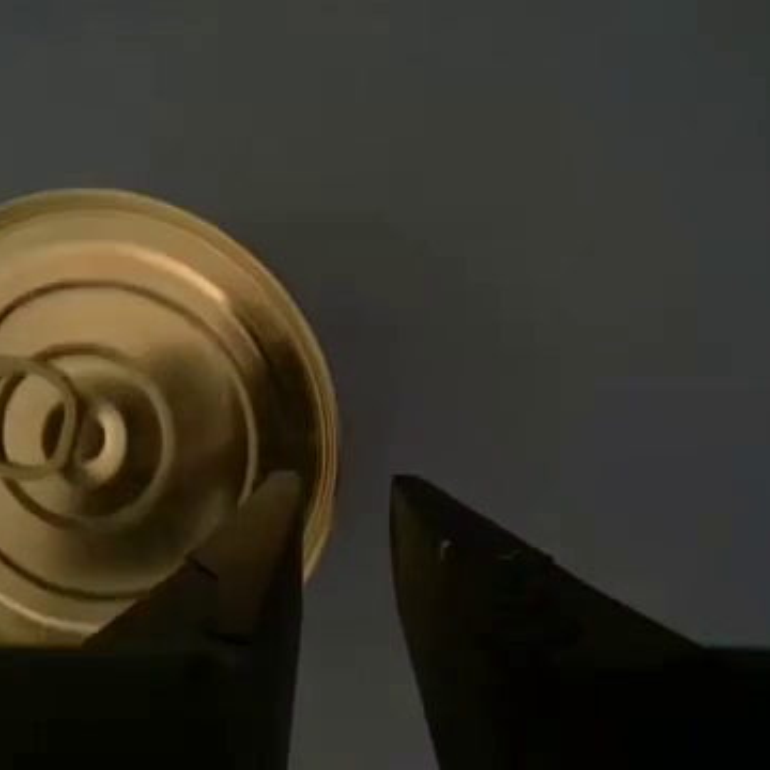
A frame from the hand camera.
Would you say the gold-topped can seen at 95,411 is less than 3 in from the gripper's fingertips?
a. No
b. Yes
b. Yes
